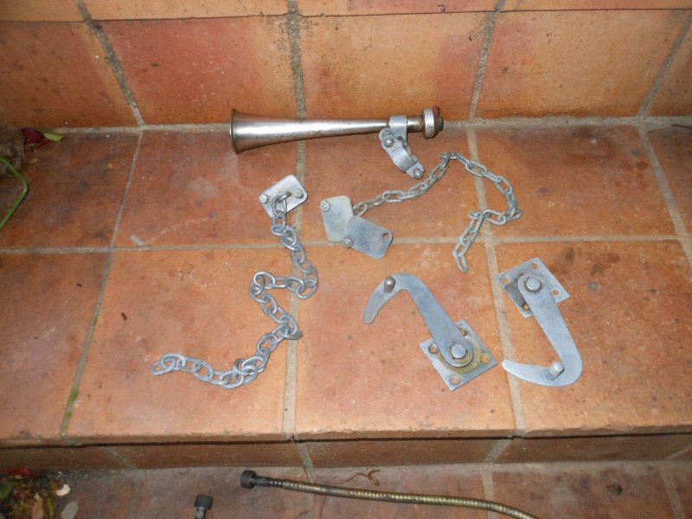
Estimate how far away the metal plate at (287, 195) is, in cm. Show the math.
Edge pixels: (264, 209), (302, 185)
Real span ~ 5.2 cm
Apparent span = sqrt((302 - 264)**2 + (209 - 185)**2) = 45 px
Focal length ~ 560 px
Depth = focal length * real span / apparent span = 560 * 5.2 / 45 = 64.7 cm
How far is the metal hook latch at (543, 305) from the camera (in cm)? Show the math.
Edge pixels: (532, 258), (558, 387)
Real span ~ 14.0 cm
Apparent span = sqrt((558 - 532)**2 + (387 - 258)**2) = 132 px
Depth = focal length * real span / apparent span = 560 * 14.0 / 132 = 59.4 cm
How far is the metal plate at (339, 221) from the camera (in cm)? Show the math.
Edge pixels: (337, 196), (337, 242)
Real span ~ 5.2 cm
Apparent span = 242 - 196 = 46 px
Depth = focal length * real span / apparent span = 560 * 5.2 / 46 = 63.3 cm
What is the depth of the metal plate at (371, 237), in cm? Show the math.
Edge pixels: (347, 226), (391, 244)
Real span ~ 5.6 cm
Apparent span = sqrt((391 - 347)**2 + (244 - 226)**2) = 48 px
Depth = focal length * real span / apparent span = 560 * 5.6 / 48 = 65.3 cm
